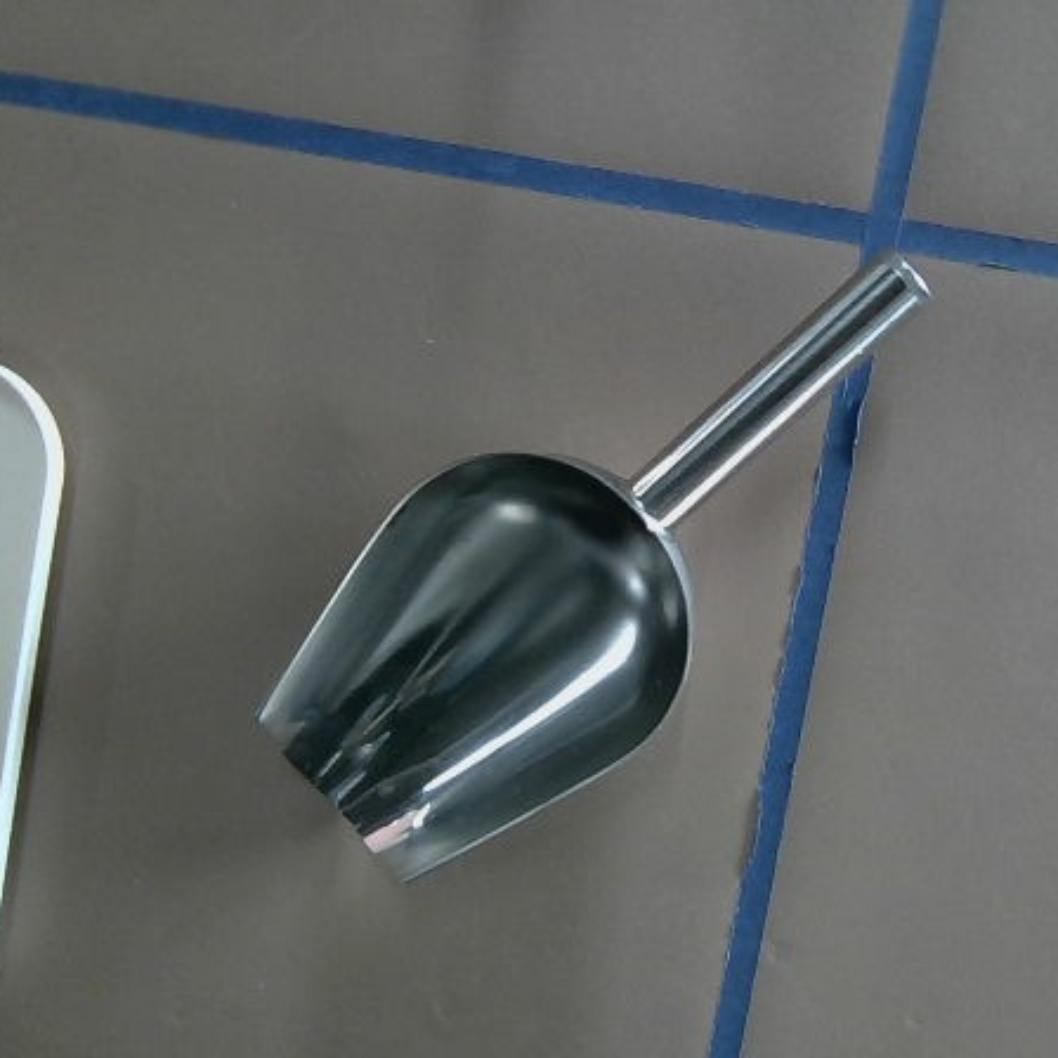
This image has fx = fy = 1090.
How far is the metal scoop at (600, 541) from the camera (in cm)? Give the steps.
Actual size ≈ 23.5 cm
Endpoints: (336, 806), (882, 260)
Size in pixels = √((882 − 336)² + (806 − 260)²) = 772 px
Depth = focal length × actual size / size in pixels = 1090 × 23.5 / 772 = 33.2 cm
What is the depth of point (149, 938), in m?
0.36
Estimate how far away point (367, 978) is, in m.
0.36
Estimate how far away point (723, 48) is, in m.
0.33
